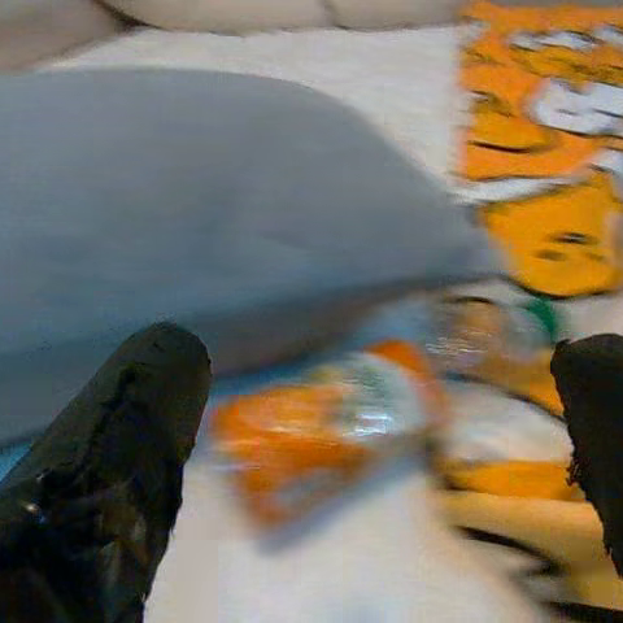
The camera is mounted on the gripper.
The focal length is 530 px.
**Question:** What does the orange snack wrapper measure across? (in centimetres) Tell me briefly.
**Answer:** Something like 4.6cm.

**Question:** Tell me the distance from the camera to the pillow seen at x=231, y=207. (in centimetres) Answer in a sentence.
**Answer:** I'd say 19.8cm.

**Question:** For this image, determine the depth of the orange snack wrapper. (in centimetres) Tell me briefly.
**Answer:** Roughly 19.5cm from the viewpoint.

**Question:** Give me a length estimate for the orange snack wrapper. (in centimetres) Tell me briefly.
**Answer:** 9.0cm or so.

